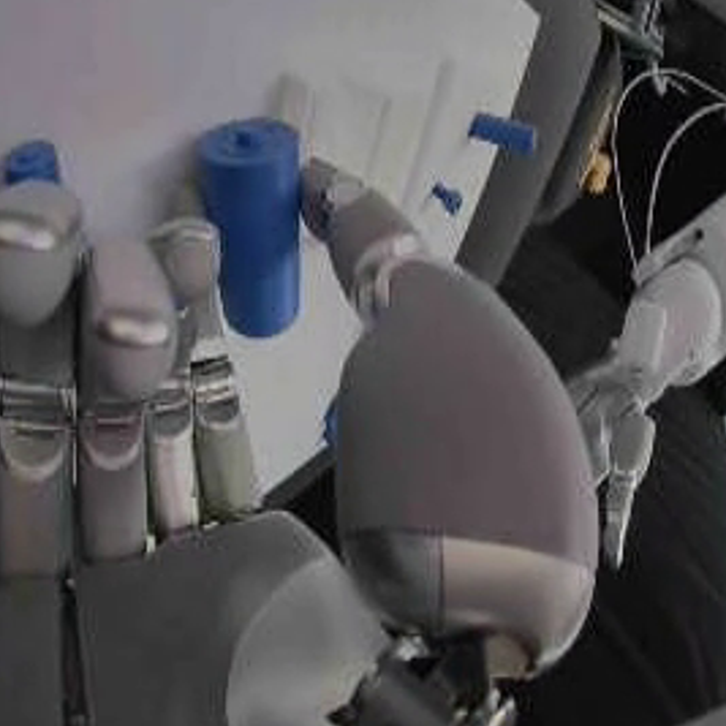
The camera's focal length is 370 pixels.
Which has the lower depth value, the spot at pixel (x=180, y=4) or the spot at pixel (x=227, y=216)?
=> the spot at pixel (x=180, y=4)
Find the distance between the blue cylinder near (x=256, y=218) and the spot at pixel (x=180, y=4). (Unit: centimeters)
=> about 5.8 centimetres
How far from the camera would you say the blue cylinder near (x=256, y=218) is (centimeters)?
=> about 10.8 centimetres
